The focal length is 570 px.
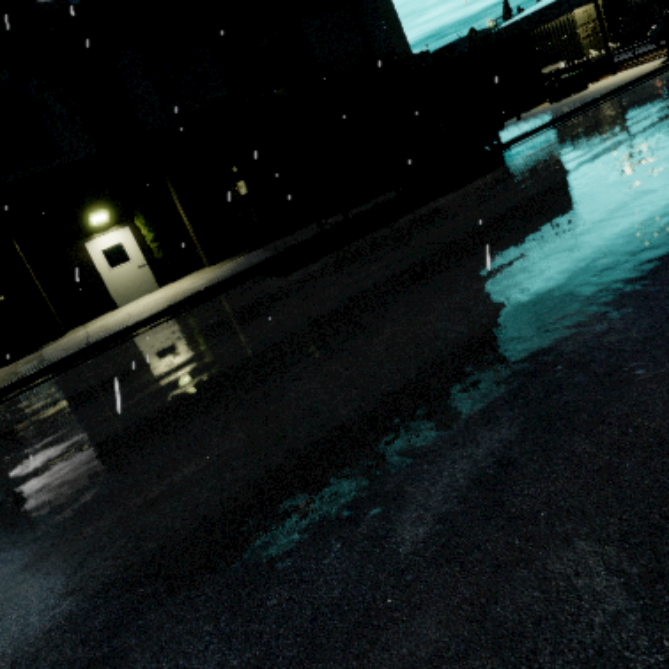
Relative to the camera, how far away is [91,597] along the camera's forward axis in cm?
484

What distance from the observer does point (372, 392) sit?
622 cm

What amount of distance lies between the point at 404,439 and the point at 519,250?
490 centimetres

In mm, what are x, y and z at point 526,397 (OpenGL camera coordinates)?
(1667, -533, -4892)

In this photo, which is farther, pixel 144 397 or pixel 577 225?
pixel 144 397

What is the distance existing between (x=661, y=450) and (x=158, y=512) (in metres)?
4.44

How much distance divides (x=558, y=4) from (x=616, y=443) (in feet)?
247

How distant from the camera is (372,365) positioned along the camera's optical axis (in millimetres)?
6897

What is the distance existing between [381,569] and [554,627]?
1.18 meters

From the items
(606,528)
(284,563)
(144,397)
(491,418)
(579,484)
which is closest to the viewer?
(606,528)

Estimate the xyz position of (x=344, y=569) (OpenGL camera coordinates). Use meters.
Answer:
(0.07, -1.56, -3.92)

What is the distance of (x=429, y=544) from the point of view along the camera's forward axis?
3.79m

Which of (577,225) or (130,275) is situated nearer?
(577,225)

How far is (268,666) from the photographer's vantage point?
3449 millimetres

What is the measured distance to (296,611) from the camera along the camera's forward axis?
375 centimetres

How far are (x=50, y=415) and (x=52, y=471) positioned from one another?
3.25 m

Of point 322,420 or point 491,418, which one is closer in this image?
point 491,418

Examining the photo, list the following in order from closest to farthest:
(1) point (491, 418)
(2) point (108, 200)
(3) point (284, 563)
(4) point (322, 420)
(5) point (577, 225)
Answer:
1. (3) point (284, 563)
2. (1) point (491, 418)
3. (4) point (322, 420)
4. (5) point (577, 225)
5. (2) point (108, 200)

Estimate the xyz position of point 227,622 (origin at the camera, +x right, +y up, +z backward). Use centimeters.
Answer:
(-70, -189, -392)

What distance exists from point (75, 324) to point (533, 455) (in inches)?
701

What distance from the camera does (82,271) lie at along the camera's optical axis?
18806 millimetres

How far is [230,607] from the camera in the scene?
13.2 feet

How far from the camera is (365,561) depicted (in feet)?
12.8
